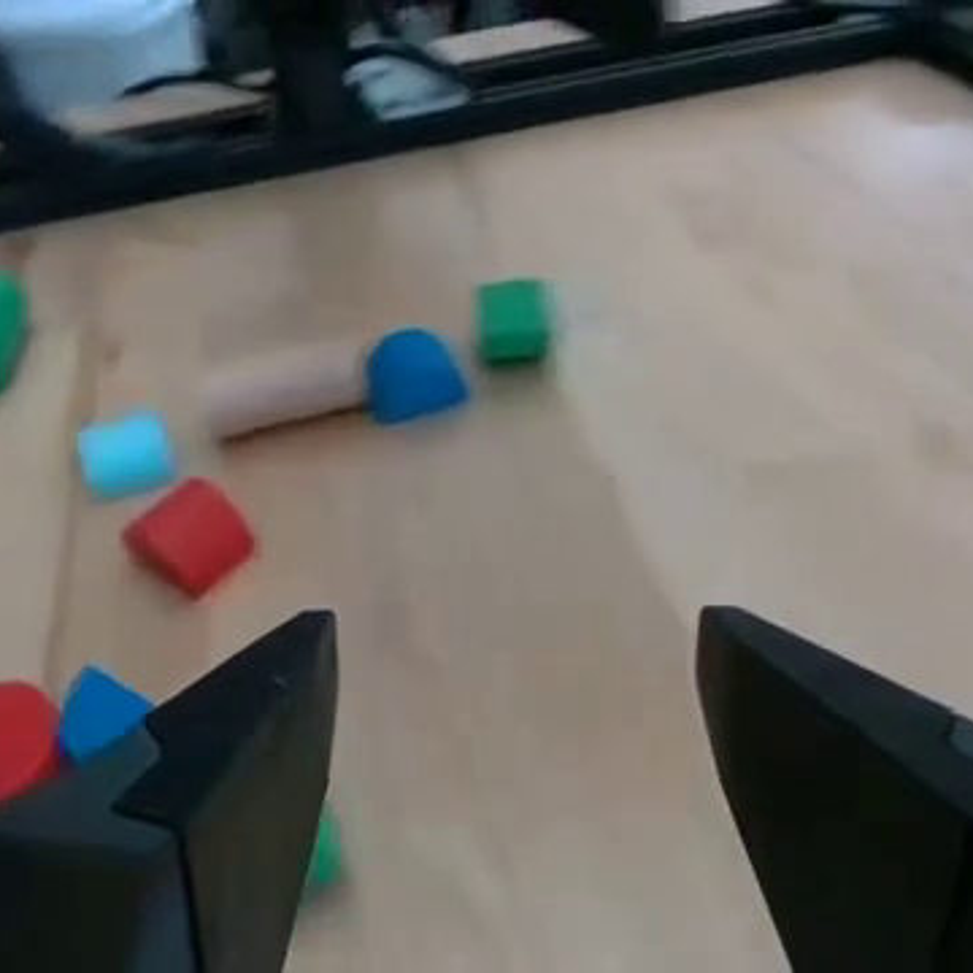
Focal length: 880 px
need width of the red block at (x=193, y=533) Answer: about 3.4 cm
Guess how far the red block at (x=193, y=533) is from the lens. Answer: about 28.6 cm
